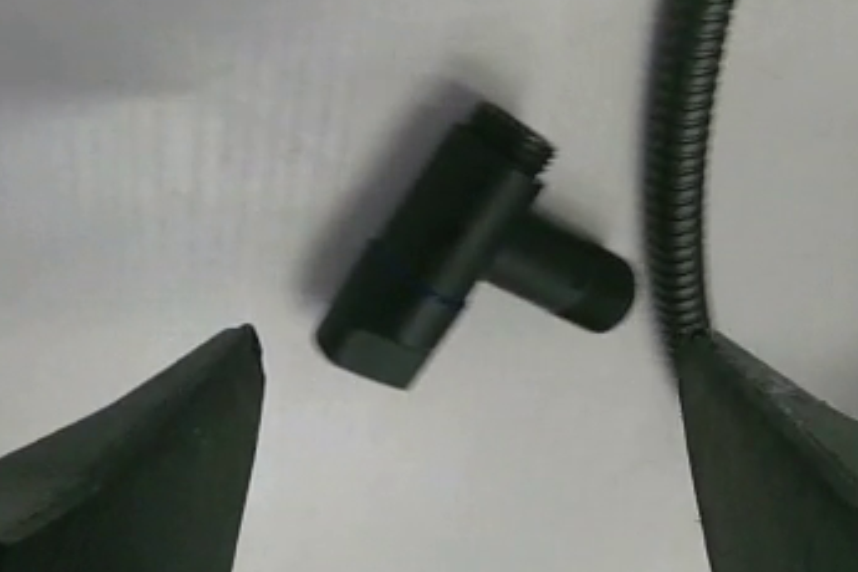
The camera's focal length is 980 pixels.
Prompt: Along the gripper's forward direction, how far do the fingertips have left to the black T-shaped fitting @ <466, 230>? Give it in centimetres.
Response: 5 centimetres

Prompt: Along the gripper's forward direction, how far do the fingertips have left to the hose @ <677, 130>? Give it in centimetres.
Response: 8 centimetres

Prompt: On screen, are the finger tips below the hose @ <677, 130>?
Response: yes

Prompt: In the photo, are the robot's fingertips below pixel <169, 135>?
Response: yes

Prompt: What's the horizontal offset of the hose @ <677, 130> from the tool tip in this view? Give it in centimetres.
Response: 5 centimetres right

